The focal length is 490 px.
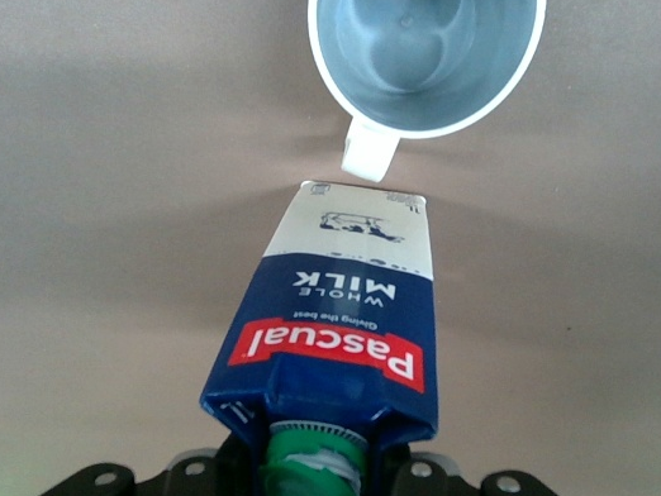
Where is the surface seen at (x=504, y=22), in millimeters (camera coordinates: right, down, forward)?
(71, -92, 199)

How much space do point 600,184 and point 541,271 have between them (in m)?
0.063

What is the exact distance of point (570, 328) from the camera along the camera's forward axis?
0.319m

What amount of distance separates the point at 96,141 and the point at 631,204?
317 millimetres

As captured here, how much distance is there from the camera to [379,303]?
0.518 feet

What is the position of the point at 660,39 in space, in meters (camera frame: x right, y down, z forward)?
(0.171, -0.108, 0.248)

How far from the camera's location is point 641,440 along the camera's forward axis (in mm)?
352

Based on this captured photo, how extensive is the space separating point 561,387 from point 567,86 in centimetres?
20.6

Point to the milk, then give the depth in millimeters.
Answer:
(337, 333), 141 millimeters

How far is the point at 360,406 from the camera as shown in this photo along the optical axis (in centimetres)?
12.0

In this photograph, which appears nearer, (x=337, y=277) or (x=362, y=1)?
(x=337, y=277)

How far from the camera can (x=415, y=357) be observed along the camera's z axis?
138 millimetres

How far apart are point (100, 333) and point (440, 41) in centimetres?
29.0

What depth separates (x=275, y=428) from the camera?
4.97 inches

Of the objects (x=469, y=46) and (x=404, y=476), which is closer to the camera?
(x=404, y=476)

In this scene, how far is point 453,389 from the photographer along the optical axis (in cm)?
34.5

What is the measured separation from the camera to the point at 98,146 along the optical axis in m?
0.294

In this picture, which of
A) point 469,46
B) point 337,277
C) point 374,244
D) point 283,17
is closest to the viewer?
point 337,277
